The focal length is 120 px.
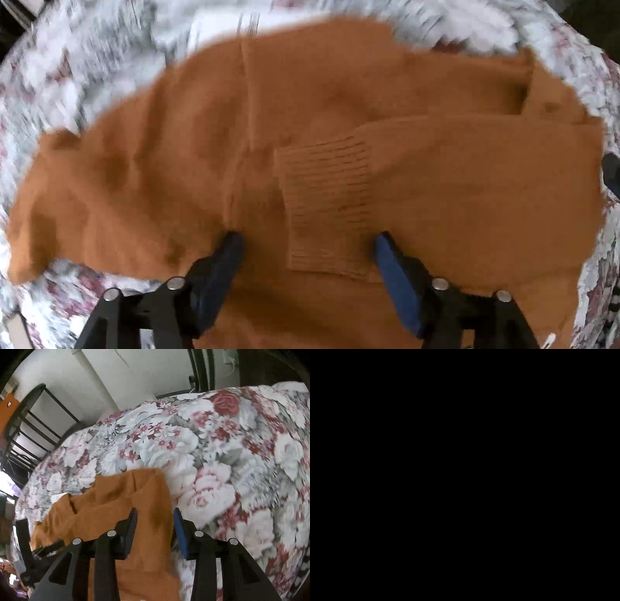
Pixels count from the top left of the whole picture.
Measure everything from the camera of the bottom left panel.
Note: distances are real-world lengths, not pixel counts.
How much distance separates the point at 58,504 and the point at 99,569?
0.921 ft

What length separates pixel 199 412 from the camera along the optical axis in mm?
145

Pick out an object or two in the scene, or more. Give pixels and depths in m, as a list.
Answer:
- floral bedspread (242,465): 0.132 m

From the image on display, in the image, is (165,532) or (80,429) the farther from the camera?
(80,429)

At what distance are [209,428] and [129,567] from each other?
0.22m

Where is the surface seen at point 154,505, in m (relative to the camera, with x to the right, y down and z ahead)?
(-0.001, 0.030, 0.138)

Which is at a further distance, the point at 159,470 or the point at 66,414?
the point at 66,414

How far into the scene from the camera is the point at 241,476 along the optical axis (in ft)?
0.43

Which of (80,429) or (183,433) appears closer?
(183,433)

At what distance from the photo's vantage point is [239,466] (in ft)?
0.44

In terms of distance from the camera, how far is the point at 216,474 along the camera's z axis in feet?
0.48

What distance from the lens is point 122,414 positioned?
0.26 m

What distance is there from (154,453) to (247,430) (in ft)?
0.50

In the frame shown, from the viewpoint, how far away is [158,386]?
472mm

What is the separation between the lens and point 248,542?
9.9cm

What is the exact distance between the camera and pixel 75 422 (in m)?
0.57

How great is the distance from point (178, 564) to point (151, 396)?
2.187ft

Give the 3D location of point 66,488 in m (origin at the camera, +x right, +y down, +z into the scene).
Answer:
(-0.221, 0.021, 0.232)
